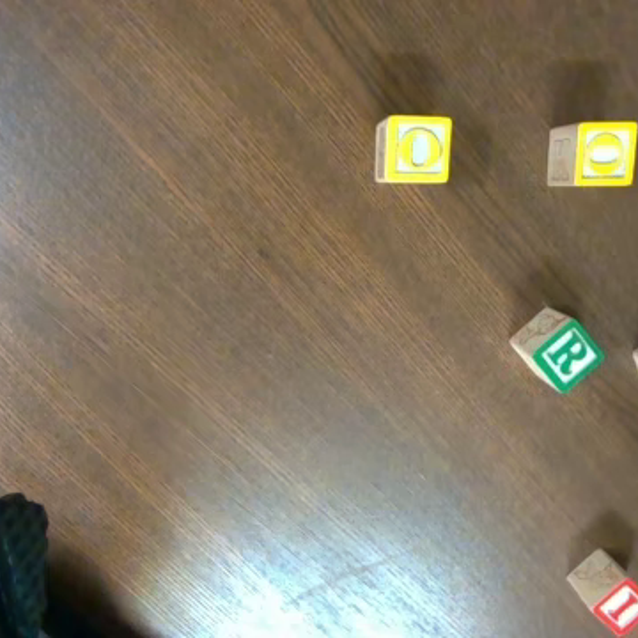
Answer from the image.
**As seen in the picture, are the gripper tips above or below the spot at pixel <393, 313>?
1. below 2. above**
1

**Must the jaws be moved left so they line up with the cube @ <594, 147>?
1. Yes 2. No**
2

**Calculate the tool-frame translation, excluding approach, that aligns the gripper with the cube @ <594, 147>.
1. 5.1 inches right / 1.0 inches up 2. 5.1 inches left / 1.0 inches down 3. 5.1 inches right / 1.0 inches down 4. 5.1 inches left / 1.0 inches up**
1

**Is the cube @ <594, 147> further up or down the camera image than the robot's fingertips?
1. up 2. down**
1

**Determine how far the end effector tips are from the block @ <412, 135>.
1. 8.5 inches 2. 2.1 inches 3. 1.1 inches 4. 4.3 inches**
1

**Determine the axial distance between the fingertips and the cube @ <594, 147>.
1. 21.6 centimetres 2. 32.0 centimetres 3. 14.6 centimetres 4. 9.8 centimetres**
1

